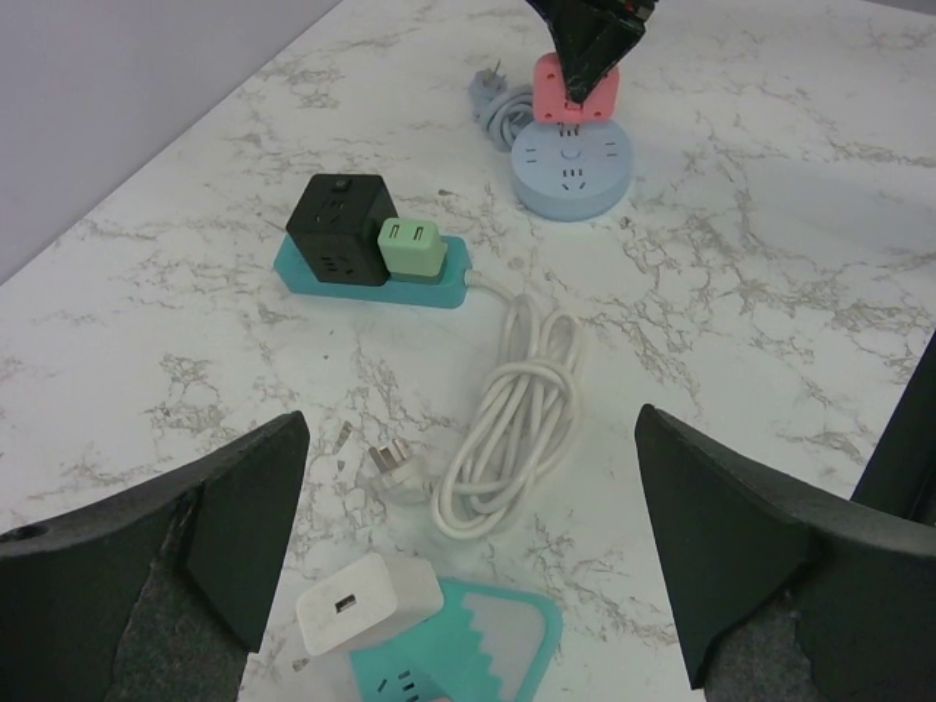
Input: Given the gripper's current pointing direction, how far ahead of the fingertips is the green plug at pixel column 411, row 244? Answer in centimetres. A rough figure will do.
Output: Approx. 23 centimetres.
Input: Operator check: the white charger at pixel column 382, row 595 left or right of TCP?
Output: Confirmed: left.
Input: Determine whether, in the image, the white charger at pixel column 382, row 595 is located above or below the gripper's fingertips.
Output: The white charger at pixel column 382, row 595 appears below the gripper's fingertips in the image.
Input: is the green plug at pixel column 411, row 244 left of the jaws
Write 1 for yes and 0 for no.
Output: 1
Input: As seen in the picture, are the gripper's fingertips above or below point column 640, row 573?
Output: In the picture, the gripper's fingertips are above point column 640, row 573.
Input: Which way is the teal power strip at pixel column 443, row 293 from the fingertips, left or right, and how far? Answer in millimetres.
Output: Close to 23 millimetres left.
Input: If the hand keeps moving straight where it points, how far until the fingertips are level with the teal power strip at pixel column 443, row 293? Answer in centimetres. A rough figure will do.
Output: Around 24 centimetres forward.
